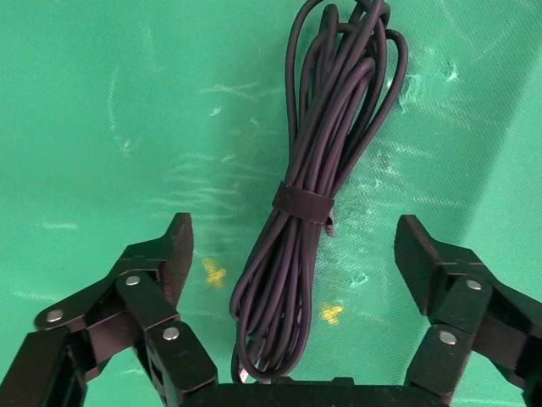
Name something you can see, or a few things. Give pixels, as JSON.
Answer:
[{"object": "data cable", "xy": [312, 204]}]

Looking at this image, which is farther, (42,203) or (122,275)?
(42,203)

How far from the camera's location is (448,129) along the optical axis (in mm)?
161

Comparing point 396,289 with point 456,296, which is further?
point 396,289

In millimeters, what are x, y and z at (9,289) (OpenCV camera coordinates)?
(-138, 45, 193)

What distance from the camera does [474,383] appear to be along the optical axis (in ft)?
0.59

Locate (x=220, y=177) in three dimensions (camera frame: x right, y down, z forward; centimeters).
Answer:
(-2.4, -1.2, 17.3)

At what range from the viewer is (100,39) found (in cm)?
16.7

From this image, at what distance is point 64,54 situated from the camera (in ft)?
0.56

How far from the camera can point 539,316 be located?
0.321 feet

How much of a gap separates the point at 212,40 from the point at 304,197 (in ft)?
0.27

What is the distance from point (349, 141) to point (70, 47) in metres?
0.13

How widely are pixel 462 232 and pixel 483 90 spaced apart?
63 millimetres

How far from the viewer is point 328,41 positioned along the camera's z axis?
14.1 centimetres

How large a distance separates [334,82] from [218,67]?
0.182 feet

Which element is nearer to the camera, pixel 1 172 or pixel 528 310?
pixel 528 310

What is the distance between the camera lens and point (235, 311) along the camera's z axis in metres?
0.17

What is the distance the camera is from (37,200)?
0.600 ft
